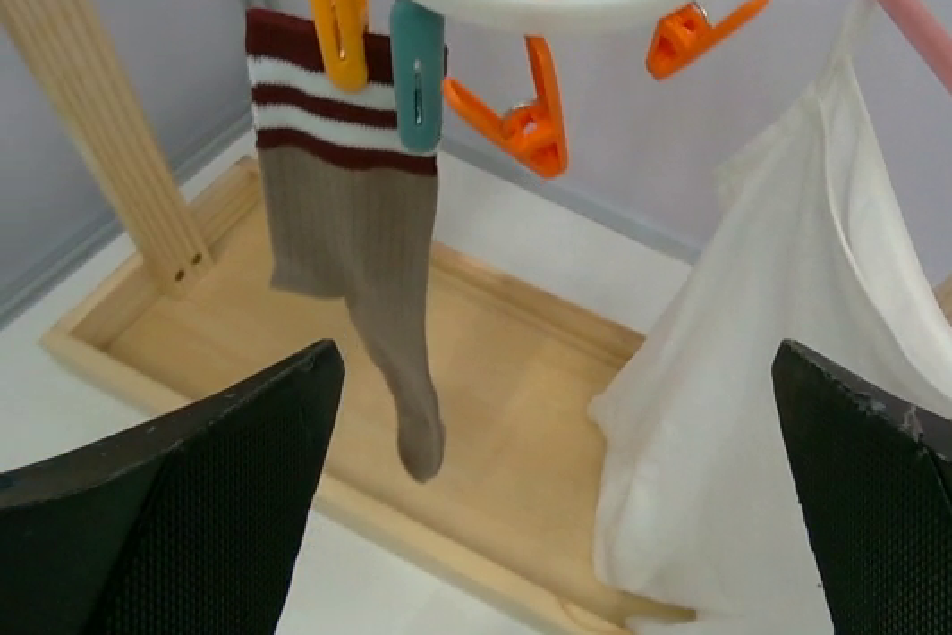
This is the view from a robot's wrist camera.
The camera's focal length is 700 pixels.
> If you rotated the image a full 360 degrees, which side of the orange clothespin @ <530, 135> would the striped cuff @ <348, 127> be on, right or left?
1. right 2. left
2. left
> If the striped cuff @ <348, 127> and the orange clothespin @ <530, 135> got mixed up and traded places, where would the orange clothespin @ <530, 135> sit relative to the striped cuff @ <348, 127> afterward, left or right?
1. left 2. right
1. left
